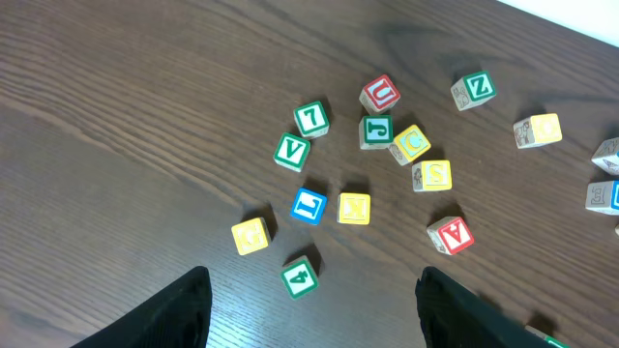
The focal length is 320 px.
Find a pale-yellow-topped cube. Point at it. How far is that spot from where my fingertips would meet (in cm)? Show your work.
Where the fingertips would meet: pixel (308, 285), depth ≈ 9.5 cm
Pale-yellow-topped cube: pixel (250, 232), depth ≈ 31.2 cm
Forward = object depth − fingertip depth = 31.2 − 9.5 = 21.7 cm
Right of the fingertips ≈ -6.0 cm
Down from the fingertips ≈ 2.4 cm
Straight-line distance = √(forward² + right² + down²) = √(21.7² + (-6.0)² + 2.4²) = 22.6 cm
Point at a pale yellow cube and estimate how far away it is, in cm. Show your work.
Position in the image: (430, 170)
Edge pixels: (431, 160), (432, 191)
Apparent size = √((432 − 431)² + (191 − 160)²) = 31 px
Actual size ≈ 3.2 cm
Distance from the camera = focal length × actual size ÷ apparent size = 320 × 3.2 ÷ 31 = 33.0 cm
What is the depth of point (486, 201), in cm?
34.8
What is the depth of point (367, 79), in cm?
36.4
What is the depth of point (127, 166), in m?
0.349
